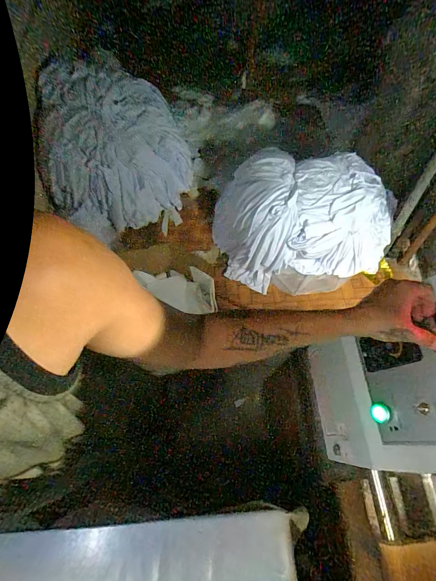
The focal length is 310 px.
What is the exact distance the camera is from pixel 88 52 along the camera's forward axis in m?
1.310

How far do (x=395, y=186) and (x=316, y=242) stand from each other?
1.913ft

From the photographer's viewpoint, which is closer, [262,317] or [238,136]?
[262,317]

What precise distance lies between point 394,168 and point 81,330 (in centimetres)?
173.2

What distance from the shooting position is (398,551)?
1.808 ft

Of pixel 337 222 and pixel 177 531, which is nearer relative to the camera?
pixel 177 531

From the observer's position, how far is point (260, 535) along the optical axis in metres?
0.527

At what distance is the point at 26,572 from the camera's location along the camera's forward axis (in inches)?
19.72

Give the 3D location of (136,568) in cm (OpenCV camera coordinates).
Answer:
(-13.3, 45.5, 51.2)

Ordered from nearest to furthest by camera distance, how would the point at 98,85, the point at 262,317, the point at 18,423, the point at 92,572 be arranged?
1. the point at 18,423
2. the point at 262,317
3. the point at 92,572
4. the point at 98,85

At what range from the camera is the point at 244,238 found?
1532 mm

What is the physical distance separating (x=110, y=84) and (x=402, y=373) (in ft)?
5.335

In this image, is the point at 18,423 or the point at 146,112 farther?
the point at 146,112

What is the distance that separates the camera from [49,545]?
52.1 centimetres

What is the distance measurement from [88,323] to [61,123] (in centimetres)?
148.3

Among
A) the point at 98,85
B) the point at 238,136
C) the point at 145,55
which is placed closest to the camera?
the point at 98,85

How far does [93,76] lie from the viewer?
4.489 ft

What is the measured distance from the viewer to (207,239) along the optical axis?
1.705 metres

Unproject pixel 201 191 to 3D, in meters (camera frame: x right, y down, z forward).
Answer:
(-0.097, -0.575, 1.810)

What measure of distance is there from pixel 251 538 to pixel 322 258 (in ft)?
4.131

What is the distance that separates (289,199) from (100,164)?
869 millimetres

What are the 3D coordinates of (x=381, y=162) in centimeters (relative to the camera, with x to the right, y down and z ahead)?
(80.7, -63.1, 154.2)

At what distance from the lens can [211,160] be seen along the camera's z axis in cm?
192.2
